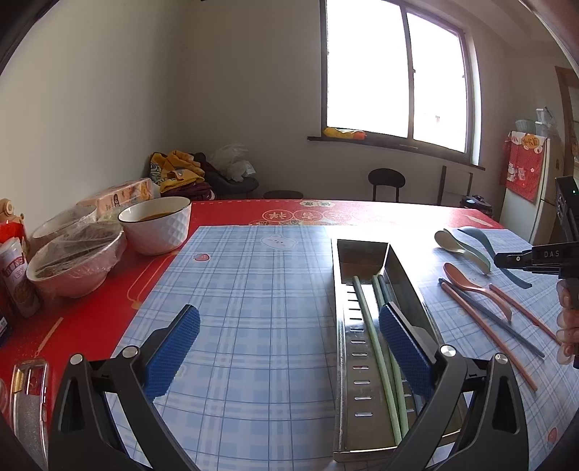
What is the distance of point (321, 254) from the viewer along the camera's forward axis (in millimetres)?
363

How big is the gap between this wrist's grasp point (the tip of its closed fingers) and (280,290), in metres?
0.149

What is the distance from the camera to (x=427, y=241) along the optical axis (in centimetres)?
40.9

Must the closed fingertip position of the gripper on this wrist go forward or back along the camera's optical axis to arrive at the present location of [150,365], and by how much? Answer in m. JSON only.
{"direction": "back", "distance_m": 0.071}

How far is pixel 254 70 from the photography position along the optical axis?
103.5 centimetres

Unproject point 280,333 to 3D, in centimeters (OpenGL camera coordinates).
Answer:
(-0.7, -9.3, -21.1)

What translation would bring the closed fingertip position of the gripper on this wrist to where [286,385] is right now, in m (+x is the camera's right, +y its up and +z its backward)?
(-0.001, -0.084, -0.027)

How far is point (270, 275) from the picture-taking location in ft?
1.002

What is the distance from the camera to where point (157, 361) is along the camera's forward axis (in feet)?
0.209

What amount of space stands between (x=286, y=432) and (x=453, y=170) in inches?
74.07

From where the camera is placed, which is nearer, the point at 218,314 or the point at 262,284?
the point at 218,314

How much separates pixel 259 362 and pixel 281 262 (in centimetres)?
17.7

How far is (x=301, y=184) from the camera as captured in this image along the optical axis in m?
1.334

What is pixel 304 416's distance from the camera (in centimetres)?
13.1

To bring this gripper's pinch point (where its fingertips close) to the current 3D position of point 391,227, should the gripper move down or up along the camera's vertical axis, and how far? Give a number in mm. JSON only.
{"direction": "up", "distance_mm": 66}

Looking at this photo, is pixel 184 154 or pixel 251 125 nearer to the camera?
pixel 184 154

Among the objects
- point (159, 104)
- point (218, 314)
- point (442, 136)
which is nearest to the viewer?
point (218, 314)

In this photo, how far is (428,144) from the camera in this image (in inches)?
52.72

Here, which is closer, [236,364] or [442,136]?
[236,364]

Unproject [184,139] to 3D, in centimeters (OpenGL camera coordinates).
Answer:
(-64.0, 62.8, -117.5)

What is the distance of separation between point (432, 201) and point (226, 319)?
1701 millimetres

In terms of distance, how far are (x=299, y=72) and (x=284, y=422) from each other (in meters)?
1.474

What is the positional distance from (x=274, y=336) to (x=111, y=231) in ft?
0.943

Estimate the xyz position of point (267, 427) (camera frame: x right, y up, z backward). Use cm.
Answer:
(-1.5, -13.7, -12.1)

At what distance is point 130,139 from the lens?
66.2cm

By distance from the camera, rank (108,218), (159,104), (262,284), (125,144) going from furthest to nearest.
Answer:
1. (159,104)
2. (125,144)
3. (108,218)
4. (262,284)

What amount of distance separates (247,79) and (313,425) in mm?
1464
